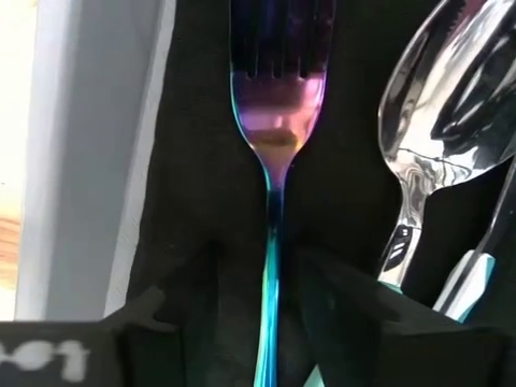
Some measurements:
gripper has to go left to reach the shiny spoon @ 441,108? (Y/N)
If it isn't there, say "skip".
N.
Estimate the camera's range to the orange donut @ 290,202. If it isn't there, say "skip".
skip
